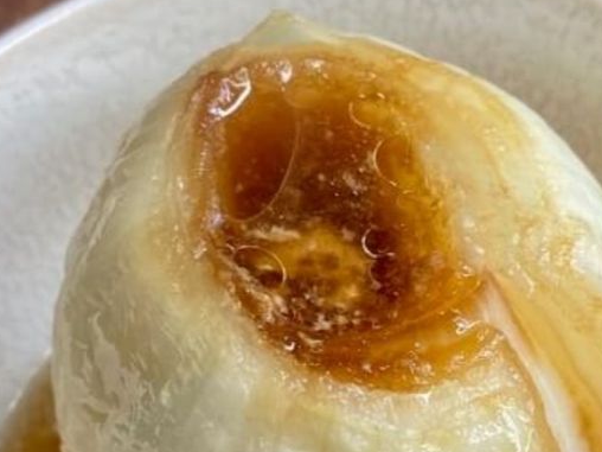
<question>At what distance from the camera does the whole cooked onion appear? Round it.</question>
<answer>About 10 in.</answer>
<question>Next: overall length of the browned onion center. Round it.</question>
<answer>About 2 in.</answer>
